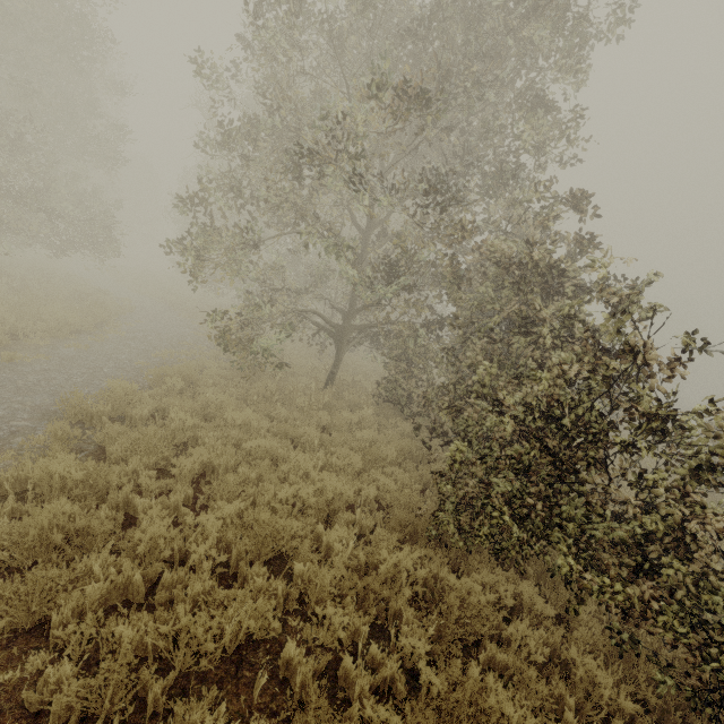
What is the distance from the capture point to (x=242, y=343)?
32.8 feet

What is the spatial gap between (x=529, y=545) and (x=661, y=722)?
88.7 inches

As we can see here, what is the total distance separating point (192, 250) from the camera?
8969 millimetres

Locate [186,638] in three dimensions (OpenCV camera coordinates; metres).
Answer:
(-1.59, 2.50, 3.28)

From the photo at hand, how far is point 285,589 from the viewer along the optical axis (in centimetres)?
421

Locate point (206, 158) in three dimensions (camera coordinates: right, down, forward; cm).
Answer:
(-865, -1129, 2012)

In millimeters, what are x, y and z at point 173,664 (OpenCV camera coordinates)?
(-1713, 2753, 3293)

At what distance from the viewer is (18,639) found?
320 centimetres

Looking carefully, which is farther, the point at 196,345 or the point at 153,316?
the point at 153,316

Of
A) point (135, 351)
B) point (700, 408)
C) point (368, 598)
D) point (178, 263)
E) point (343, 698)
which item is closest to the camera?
point (700, 408)

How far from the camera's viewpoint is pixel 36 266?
62.9ft

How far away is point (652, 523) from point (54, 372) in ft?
37.9

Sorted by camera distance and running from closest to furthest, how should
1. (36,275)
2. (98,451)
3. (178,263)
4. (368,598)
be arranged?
(368,598), (98,451), (178,263), (36,275)

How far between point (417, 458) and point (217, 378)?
5917 millimetres

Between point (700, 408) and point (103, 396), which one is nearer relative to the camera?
point (700, 408)

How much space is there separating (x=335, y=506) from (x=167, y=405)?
4.70 meters

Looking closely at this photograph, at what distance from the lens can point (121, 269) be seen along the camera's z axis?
29594 millimetres

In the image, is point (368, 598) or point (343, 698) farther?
point (368, 598)

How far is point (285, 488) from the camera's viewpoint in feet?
18.5

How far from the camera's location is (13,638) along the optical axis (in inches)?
126

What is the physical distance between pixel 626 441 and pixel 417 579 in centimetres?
305

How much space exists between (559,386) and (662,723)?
3.97 m
